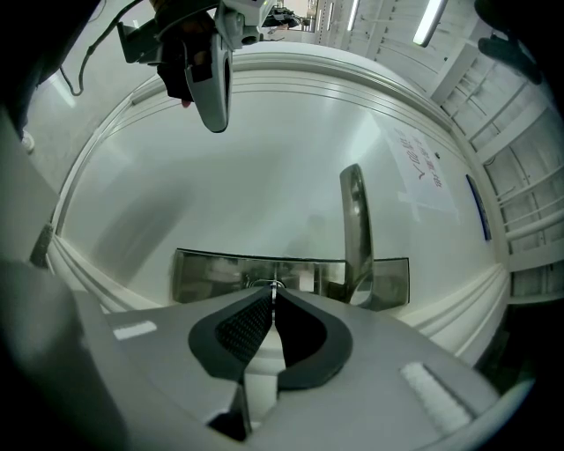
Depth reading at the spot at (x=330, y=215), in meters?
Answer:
0.176
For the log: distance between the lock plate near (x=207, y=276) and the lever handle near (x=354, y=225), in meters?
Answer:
0.169
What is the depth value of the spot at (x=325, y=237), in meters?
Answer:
0.167
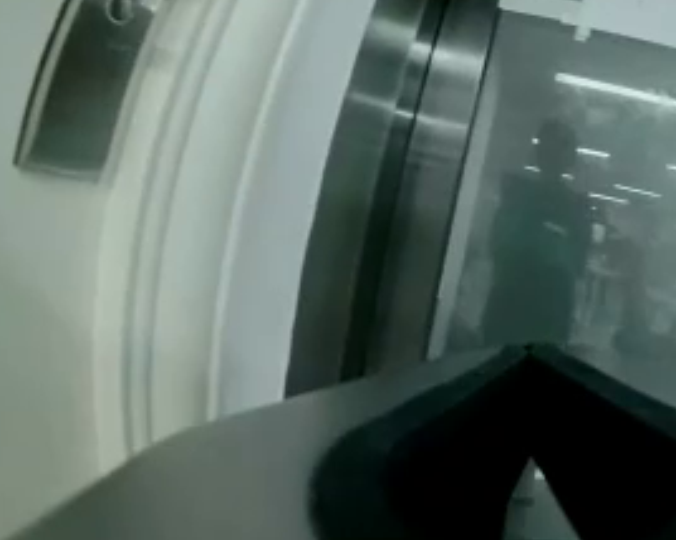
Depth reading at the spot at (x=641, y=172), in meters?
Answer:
0.483
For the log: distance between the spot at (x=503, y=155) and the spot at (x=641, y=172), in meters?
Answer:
0.254
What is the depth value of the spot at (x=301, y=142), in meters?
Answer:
0.484
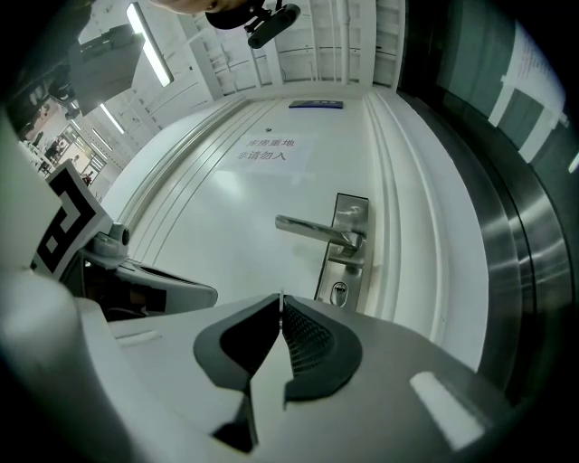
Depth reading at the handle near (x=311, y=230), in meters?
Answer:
0.196
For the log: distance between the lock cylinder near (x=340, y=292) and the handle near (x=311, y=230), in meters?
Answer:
0.113
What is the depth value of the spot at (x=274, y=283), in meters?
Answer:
0.233
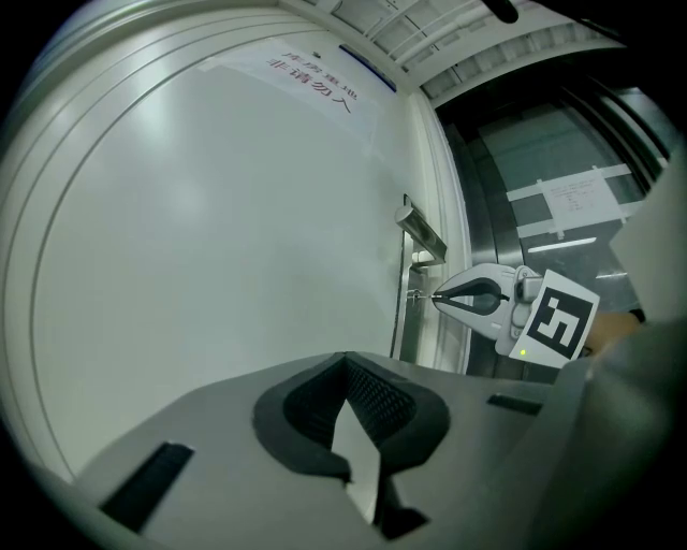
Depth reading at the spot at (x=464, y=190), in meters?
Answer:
0.548
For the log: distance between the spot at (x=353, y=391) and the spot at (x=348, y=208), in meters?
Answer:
0.194
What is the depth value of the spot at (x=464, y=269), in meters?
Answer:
0.320
